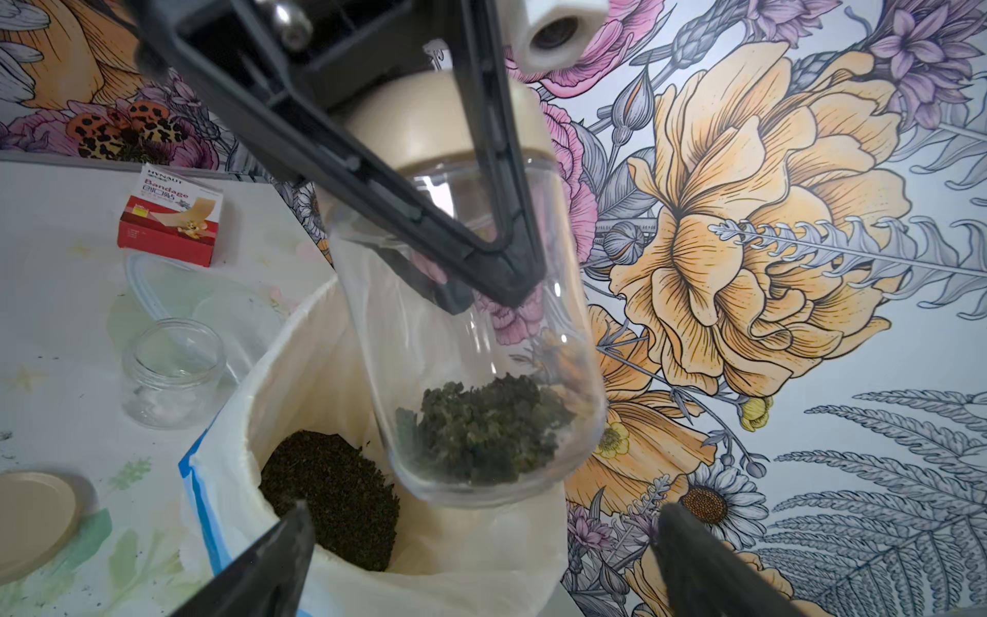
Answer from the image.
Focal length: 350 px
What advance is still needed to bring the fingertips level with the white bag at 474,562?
I'd say 11 centimeters.

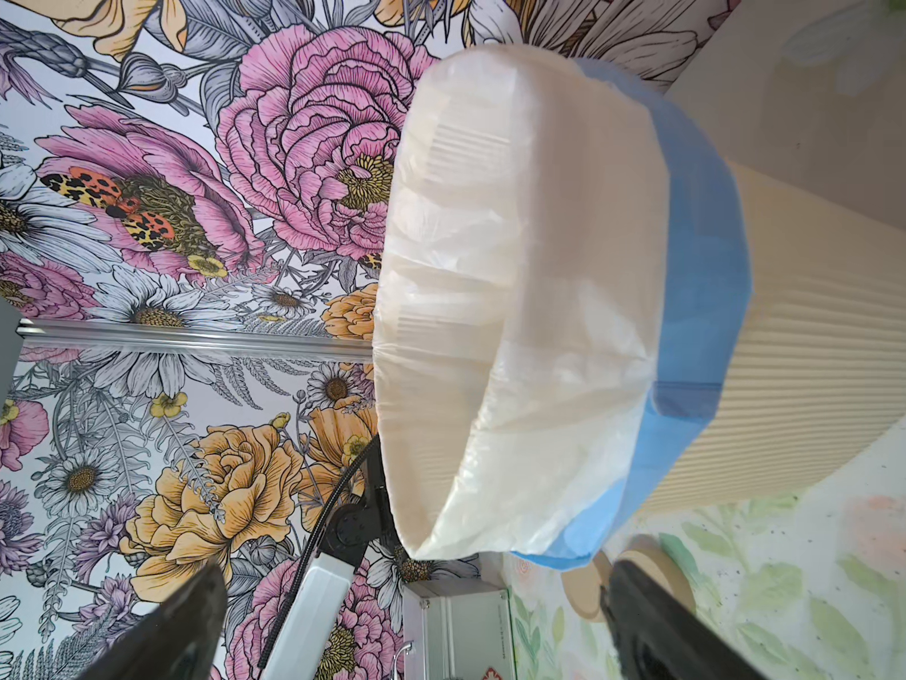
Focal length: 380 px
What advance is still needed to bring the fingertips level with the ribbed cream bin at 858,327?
I'd say 12 centimeters.

